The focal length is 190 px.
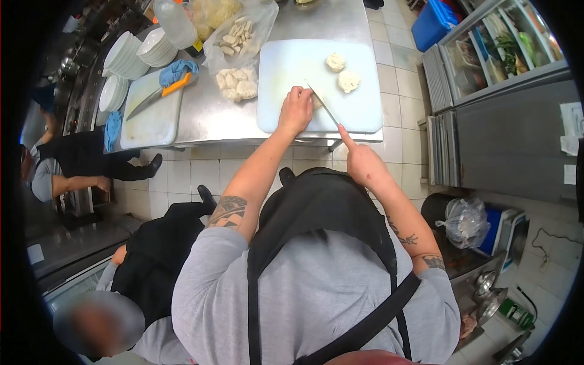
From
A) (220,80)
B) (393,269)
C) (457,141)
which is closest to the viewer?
(393,269)

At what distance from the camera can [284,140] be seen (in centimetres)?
46.7

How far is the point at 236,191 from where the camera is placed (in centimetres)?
33.1

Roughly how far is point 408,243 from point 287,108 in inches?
17.70

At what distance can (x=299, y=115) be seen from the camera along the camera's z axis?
18.58 inches

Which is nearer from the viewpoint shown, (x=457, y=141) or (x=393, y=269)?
(x=393, y=269)

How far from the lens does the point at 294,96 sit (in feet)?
1.546

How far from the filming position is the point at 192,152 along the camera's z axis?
1.347 m

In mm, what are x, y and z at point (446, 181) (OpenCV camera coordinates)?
(989, 11, 1042)

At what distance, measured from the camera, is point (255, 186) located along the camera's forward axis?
354mm

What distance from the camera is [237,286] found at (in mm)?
167

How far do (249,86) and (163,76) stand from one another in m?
0.382

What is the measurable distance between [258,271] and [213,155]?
1406mm

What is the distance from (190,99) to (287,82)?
0.362m

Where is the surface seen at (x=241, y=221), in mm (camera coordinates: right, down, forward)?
(-104, 67, 284)

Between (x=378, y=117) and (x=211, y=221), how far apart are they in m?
0.531

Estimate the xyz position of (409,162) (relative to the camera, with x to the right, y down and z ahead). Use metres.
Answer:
(0.831, -0.138, 1.335)

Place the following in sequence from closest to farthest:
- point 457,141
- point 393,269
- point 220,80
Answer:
point 393,269 < point 220,80 < point 457,141

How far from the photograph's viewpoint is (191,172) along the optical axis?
1.355 metres

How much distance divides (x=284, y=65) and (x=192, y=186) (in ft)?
4.207

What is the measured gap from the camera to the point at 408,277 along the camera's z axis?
21.7 cm
